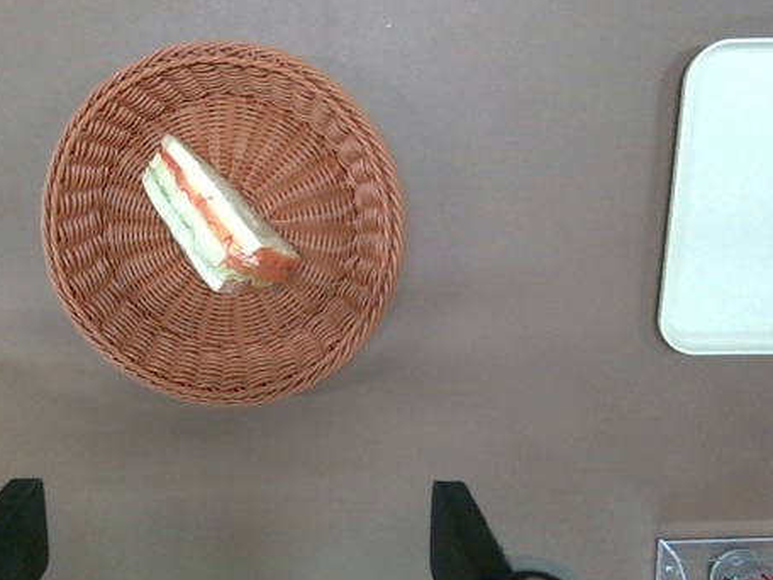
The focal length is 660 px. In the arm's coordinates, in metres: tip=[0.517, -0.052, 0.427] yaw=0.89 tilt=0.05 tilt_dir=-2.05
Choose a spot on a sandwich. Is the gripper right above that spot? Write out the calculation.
Sandwich: pixel (217, 216)
Where the gripper would land: (298, 263)
Gap right in the picture ≈ -0.057 m
Gap up in the picture ≈ 0.043 m
Picture right, in the arm's axes = (cos(yaw), sin(yaw)) = (cos(0.89), sin(0.89)) = (0.629, 0.777)
Picture up, in the arm's axes = (-sin(yaw), cos(yaw)) = (-0.777, 0.629)
Move = gap right × picture right + gap up × picture up = -0.057 × (0.629, 0.777) + 0.043 × (-0.777, 0.629) = (-0.069, -0.017) m
New position = tip + move = (0.517, -0.052) + (-0.069, -0.017) = (0.448, -0.069) m
Length of the move = √((-0.069)² + (-0.017)²) = 0.071 m
Lined up (within 0.02 m)? 0.071 ≥ 0.02, so no
